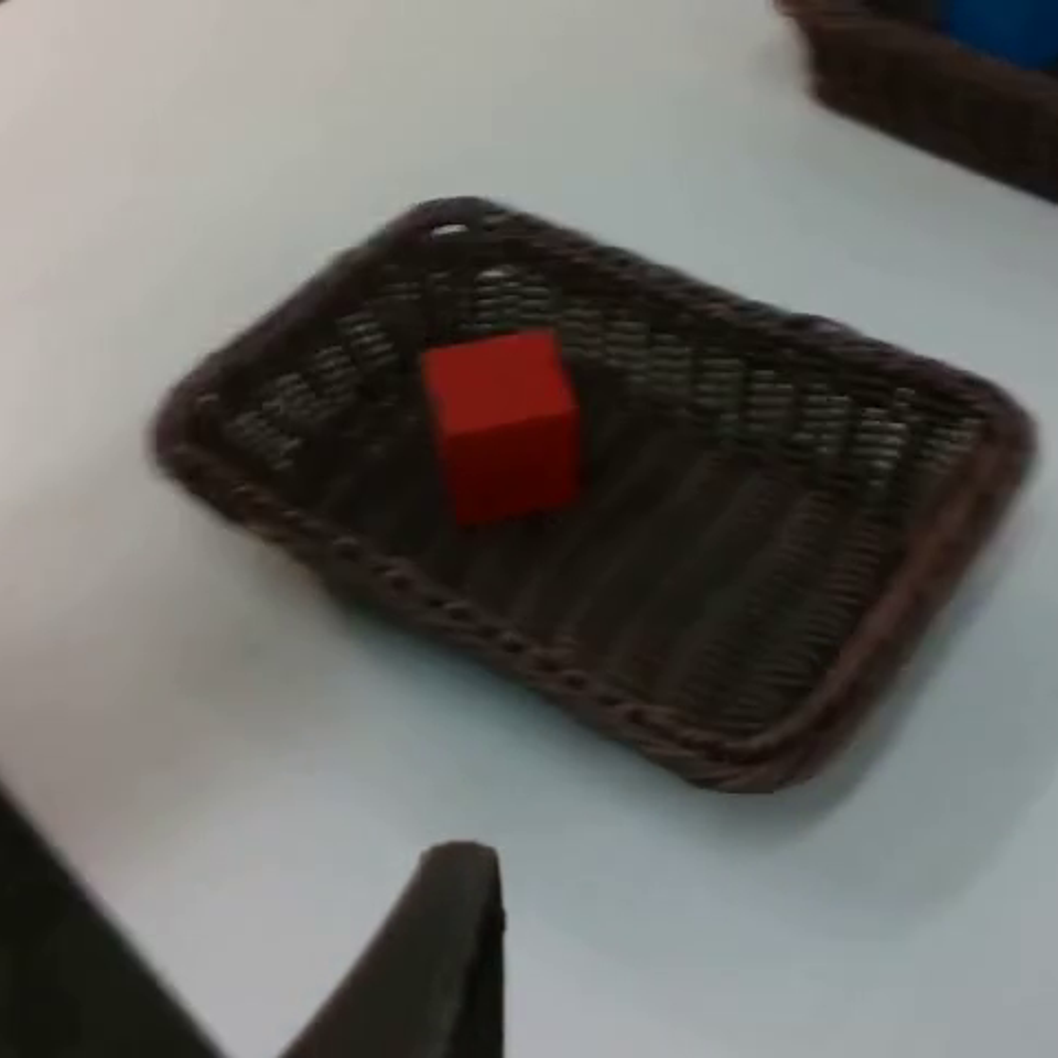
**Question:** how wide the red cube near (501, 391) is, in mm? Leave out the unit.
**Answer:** 52

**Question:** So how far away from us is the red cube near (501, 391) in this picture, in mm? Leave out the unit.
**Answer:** 497

